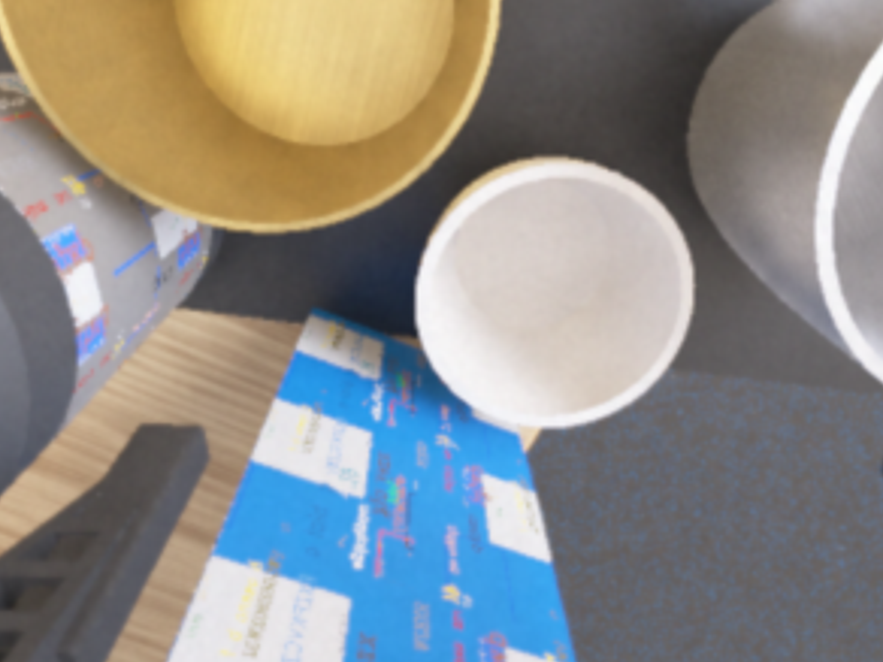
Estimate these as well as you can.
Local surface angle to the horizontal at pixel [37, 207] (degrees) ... 90°
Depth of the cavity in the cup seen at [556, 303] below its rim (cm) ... 4.0 cm
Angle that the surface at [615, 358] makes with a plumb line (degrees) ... 8°
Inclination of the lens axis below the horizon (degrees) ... 68°
